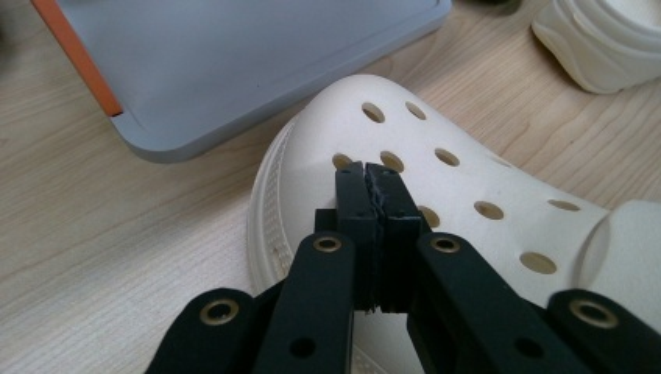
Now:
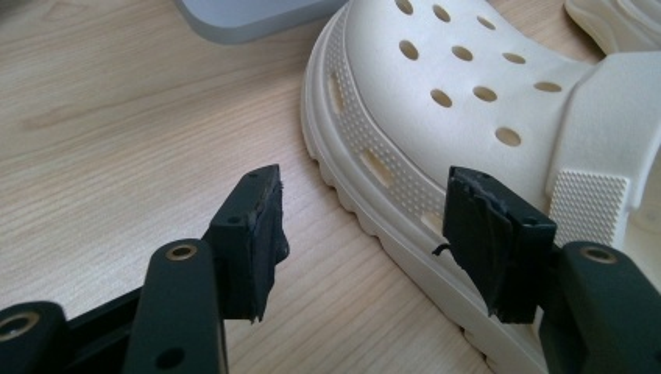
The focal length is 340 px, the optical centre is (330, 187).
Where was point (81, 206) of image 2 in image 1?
out of view
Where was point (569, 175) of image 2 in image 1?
out of view
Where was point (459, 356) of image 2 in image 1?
out of view
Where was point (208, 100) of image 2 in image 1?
[149, 239]
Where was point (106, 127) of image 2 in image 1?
[25, 295]
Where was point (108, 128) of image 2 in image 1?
[27, 297]
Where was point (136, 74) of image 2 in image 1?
[64, 218]
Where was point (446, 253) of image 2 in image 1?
out of view
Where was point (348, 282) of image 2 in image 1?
out of view
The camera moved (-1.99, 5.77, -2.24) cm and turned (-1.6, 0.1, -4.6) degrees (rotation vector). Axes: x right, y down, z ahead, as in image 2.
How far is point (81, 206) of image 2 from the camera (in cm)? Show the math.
In image 1: out of view, so can't triangulate
Estimated depth ~ 14.2 cm
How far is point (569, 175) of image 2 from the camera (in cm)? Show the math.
In image 1: out of view, so can't triangulate
Estimated depth ~ 9.9 cm
